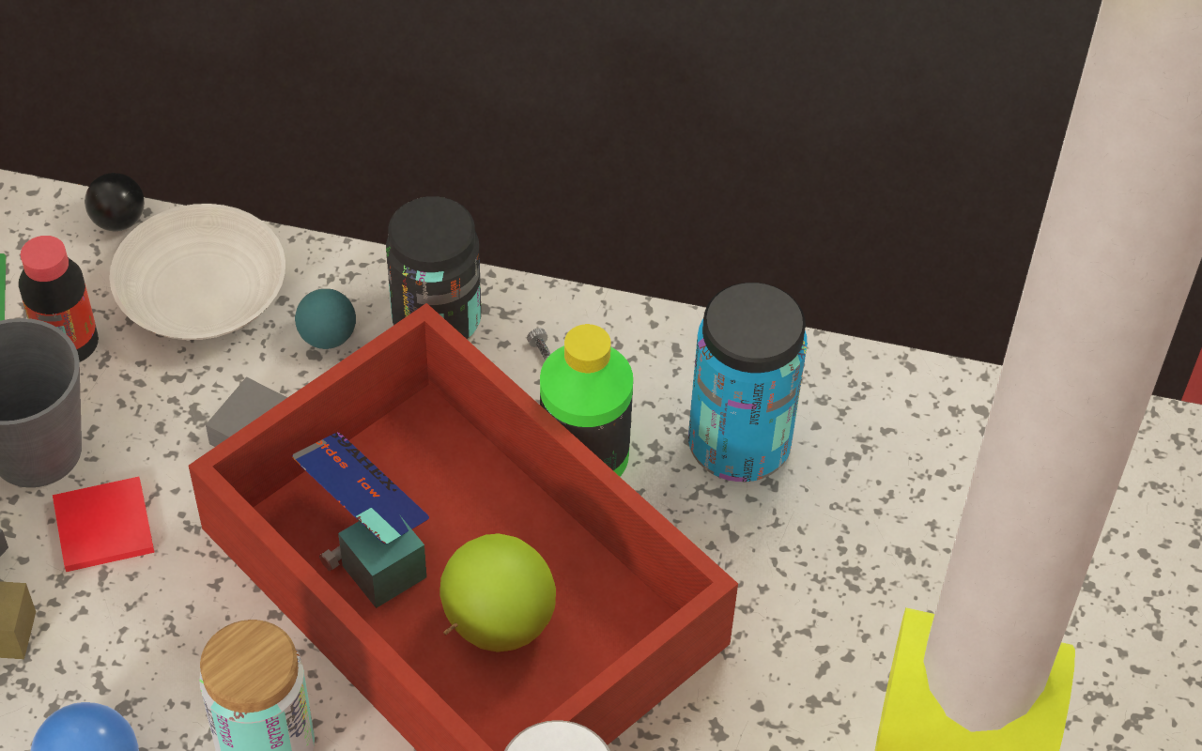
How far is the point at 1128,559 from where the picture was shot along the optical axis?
1.504 meters

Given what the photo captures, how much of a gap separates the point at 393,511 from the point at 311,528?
0.237 ft

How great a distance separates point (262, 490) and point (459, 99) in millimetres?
486

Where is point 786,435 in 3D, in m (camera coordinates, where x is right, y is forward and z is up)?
(0.124, 1.506, -0.040)

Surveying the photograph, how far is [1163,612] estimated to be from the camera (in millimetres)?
1479

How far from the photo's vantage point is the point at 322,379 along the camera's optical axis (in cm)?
148.5

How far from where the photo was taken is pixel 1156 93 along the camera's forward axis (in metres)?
0.807

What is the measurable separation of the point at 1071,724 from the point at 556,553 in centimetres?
35.1

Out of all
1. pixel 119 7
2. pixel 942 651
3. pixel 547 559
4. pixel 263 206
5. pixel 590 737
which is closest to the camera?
pixel 942 651

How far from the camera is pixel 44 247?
1.518m

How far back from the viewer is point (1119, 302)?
895 mm

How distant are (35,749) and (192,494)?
9.19 inches

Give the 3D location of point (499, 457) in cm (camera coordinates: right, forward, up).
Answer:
(-7.0, 153.8, -5.6)

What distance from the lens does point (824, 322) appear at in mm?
1983

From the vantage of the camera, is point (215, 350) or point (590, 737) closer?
point (590, 737)

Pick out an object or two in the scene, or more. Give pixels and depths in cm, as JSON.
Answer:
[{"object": "bottle", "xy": [57, 292], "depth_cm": 152.3}, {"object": "card", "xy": [361, 487], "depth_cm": 146.1}]

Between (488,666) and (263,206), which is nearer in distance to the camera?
(488,666)

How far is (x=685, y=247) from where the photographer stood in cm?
194.7
